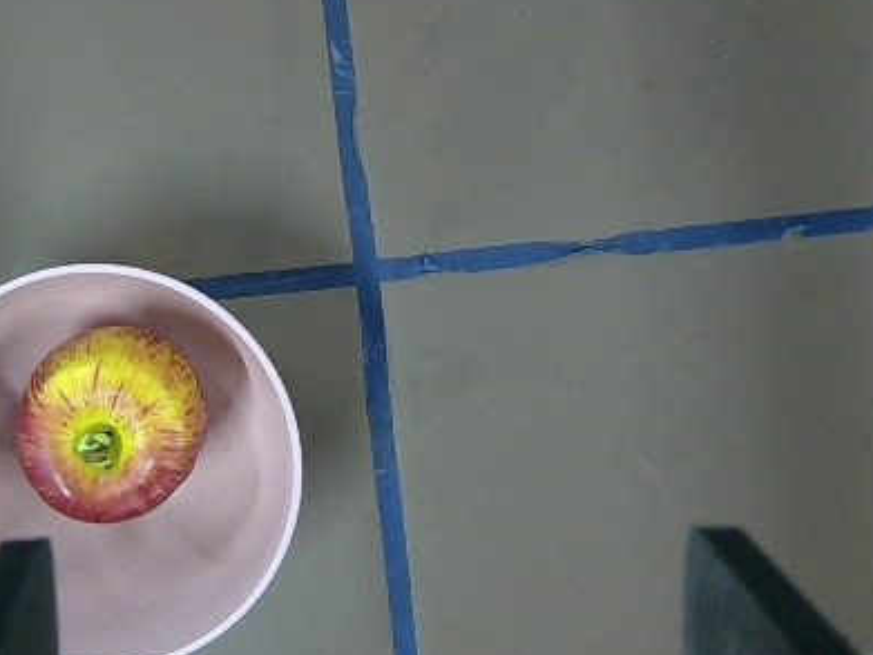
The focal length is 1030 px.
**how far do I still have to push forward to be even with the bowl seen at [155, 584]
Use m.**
roughly 0.248 metres

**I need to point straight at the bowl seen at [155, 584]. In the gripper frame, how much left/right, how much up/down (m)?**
left by 0.066 metres, down by 0.127 metres

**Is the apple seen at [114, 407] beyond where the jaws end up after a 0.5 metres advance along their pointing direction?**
no

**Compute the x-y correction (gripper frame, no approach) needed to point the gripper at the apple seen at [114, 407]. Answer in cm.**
left by 7.5 centimetres, down by 4.3 centimetres

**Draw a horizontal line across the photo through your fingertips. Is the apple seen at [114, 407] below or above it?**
above

